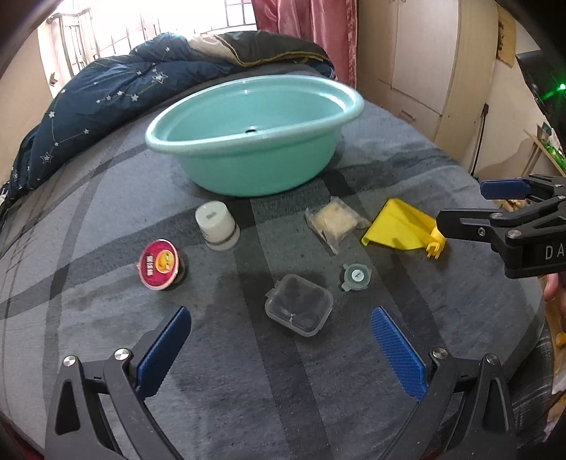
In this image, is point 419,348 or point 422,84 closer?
point 419,348

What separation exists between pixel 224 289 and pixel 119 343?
0.399 ft

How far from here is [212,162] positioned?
17.8 cm

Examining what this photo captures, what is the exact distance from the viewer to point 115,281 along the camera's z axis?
18.8 cm

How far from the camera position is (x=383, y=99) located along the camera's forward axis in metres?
0.906

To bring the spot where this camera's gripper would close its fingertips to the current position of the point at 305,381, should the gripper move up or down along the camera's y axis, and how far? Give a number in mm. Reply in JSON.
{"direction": "down", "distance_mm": 61}

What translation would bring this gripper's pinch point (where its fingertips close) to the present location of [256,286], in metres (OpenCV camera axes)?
(-0.019, 0.000, 0.047)

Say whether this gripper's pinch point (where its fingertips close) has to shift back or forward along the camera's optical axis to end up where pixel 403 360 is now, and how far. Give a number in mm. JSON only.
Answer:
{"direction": "back", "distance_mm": 61}

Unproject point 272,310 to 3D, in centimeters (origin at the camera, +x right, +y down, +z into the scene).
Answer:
(-0.5, 4.9, 15.8)

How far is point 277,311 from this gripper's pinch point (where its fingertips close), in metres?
0.031

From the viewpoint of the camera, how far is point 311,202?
226 mm

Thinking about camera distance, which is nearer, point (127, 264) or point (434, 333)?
point (434, 333)

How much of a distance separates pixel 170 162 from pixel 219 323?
278 mm

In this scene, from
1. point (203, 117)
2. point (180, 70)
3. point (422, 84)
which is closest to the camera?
point (203, 117)

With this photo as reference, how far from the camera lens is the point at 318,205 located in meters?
0.223

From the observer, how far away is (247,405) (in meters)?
0.122

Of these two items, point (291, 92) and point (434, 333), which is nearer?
point (434, 333)

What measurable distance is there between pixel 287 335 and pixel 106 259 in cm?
23.0

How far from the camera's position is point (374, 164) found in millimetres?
256

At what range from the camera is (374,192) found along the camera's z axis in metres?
0.227

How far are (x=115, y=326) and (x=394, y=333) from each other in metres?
0.230

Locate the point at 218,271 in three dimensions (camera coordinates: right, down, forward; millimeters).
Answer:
(-54, 24, 188)

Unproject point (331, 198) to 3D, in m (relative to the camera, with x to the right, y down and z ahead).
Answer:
(0.055, -0.048, 0.220)

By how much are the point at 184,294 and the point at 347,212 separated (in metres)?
0.165

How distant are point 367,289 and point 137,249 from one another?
0.239 meters

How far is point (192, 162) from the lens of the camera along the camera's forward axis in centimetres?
18.4

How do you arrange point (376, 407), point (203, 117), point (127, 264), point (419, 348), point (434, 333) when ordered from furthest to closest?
point (203, 117)
point (127, 264)
point (434, 333)
point (376, 407)
point (419, 348)
